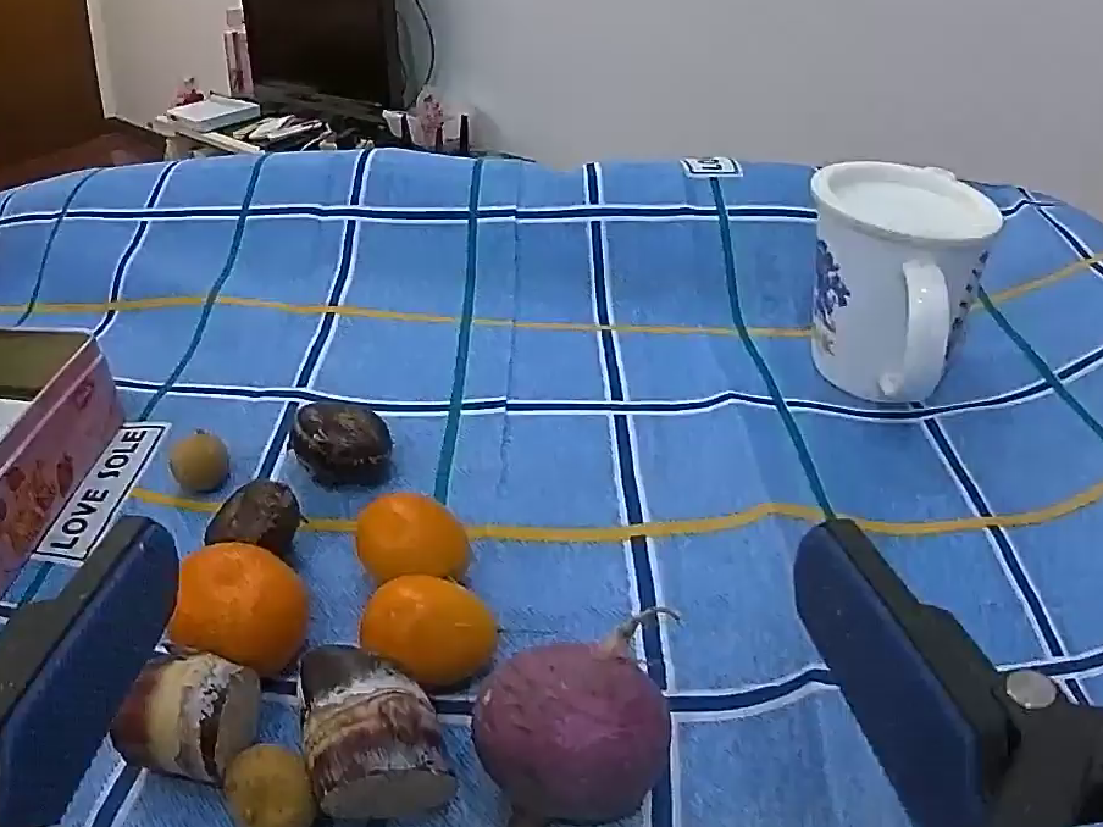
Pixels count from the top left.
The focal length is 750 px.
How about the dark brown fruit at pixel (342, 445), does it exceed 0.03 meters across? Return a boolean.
True
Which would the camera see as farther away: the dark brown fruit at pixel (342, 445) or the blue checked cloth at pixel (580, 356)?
blue checked cloth
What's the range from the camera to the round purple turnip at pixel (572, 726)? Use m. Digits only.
0.153
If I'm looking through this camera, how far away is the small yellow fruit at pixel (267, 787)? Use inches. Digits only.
6.3
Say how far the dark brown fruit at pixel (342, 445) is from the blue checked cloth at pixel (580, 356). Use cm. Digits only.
14.1
